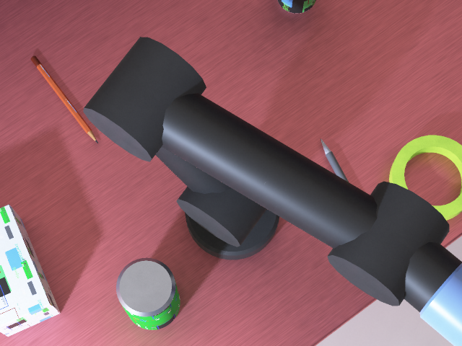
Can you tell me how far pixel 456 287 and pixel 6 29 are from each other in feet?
2.255

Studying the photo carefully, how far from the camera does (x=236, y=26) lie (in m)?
1.392

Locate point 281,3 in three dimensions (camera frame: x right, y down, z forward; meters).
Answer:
(0.065, -0.221, 1.385)

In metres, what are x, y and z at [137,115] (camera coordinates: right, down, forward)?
(-0.093, -0.057, 1.060)

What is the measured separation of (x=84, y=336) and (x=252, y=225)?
0.262m

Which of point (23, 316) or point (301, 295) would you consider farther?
point (301, 295)

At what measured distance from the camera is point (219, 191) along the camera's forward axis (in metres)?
1.159

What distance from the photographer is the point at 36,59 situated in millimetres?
1370

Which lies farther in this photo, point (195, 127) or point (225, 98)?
point (225, 98)

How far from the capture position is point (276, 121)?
1.356 metres

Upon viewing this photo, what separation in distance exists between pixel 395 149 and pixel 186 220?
0.927 feet

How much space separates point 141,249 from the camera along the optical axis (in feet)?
4.301

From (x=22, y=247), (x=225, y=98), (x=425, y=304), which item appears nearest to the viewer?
(x=425, y=304)

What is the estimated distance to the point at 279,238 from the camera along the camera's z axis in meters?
1.315

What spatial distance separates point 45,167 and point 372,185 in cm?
41.2

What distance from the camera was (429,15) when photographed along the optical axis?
1.396m

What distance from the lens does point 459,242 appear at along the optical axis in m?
2.055
